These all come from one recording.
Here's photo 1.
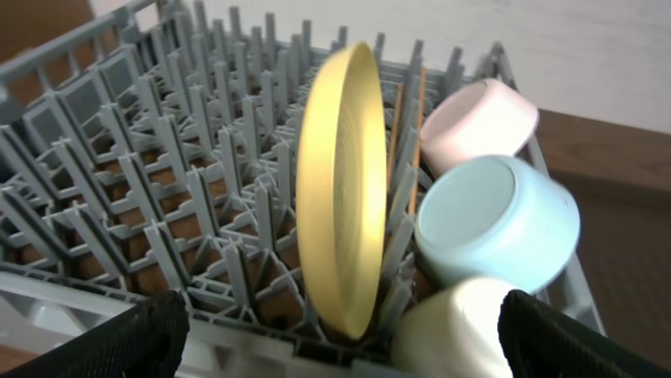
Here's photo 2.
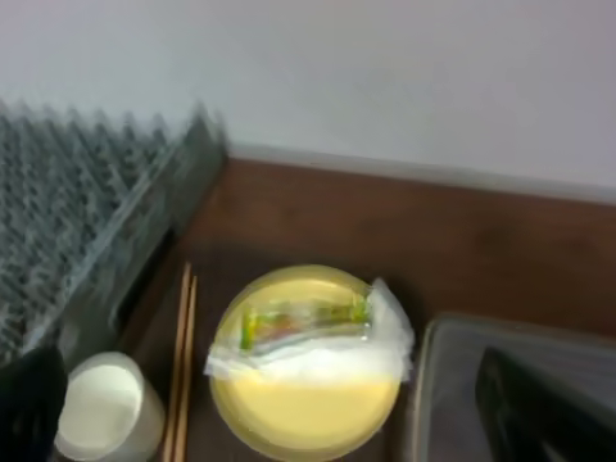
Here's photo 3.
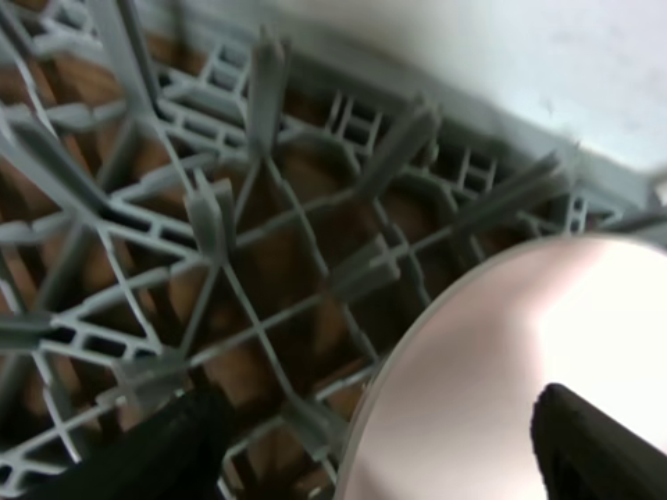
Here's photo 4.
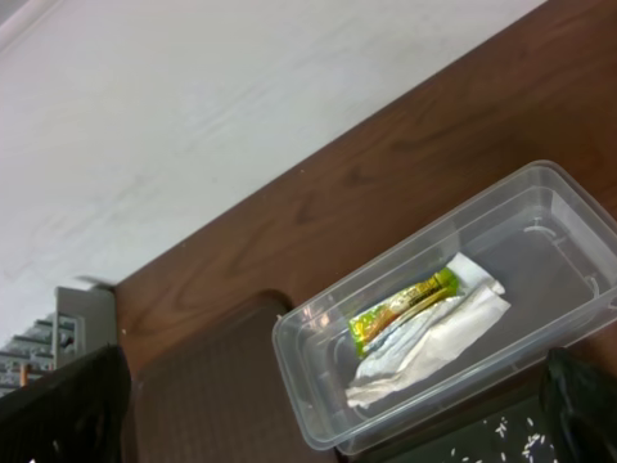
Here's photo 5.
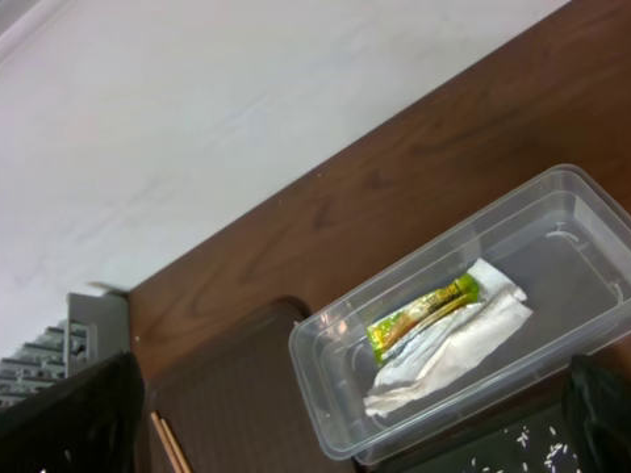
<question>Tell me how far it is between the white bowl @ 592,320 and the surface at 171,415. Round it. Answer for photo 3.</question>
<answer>11 centimeters</answer>
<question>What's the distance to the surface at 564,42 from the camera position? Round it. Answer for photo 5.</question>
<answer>51 centimeters</answer>
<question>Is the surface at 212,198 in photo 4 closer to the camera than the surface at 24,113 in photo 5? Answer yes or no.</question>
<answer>no</answer>
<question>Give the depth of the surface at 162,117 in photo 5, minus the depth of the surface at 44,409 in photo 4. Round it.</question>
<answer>45 centimeters</answer>
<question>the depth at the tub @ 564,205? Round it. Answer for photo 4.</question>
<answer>37 centimeters</answer>
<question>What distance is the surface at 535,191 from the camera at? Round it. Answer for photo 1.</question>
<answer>22 centimeters</answer>
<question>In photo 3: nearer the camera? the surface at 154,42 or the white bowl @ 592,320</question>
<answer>the white bowl @ 592,320</answer>
